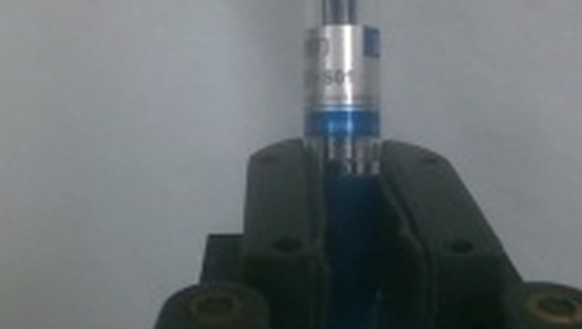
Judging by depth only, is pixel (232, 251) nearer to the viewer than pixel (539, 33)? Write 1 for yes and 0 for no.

1

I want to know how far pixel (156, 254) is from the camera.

about 14.2 centimeters

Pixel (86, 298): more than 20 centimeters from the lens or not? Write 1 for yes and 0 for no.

0

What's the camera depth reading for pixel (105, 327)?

about 14.1 centimeters

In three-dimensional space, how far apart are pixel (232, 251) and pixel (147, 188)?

about 6.5 centimeters

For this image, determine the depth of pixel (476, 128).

about 14.1 centimeters

